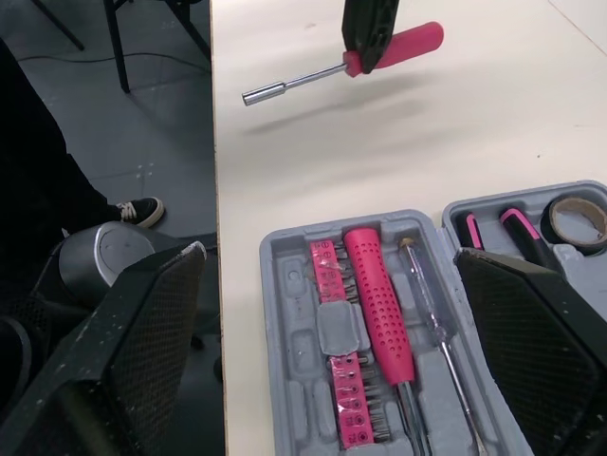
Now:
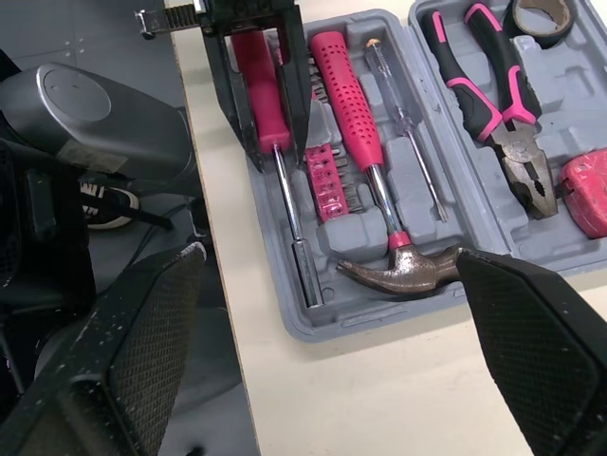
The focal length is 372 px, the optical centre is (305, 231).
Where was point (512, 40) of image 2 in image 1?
[552, 248]
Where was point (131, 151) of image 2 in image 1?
hidden
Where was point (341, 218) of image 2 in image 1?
[365, 447]
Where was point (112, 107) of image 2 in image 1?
hidden
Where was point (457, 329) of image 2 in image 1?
out of view
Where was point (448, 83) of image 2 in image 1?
hidden
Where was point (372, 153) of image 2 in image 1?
[402, 368]
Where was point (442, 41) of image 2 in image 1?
[477, 246]
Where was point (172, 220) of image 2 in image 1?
[203, 339]
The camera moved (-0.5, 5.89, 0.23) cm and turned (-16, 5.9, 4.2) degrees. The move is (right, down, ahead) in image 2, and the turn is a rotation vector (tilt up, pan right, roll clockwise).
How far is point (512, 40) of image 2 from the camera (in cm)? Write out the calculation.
Match in image 1: (552, 248)
Lens distortion: small
Corrected for the turn = (552, 248) rotated by (16, -5.9, -4.2) degrees = (504, 128)
Disparity in y = 128 - 40 = 88 px
Pixels from centre = 128 - 231 = -103 px
Depth = (focal length * move down - pixels from centre * move ahead) / disparity = (372 * 5.89 - (-103) * 0.23) / 88 = (2191.08 - (-23.69)) / 88 = 2214.77 / 88 = 25.2 cm
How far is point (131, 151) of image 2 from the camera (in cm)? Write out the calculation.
Match in image 1: hidden, so can't triangulate
Depth ~ 35.7 cm
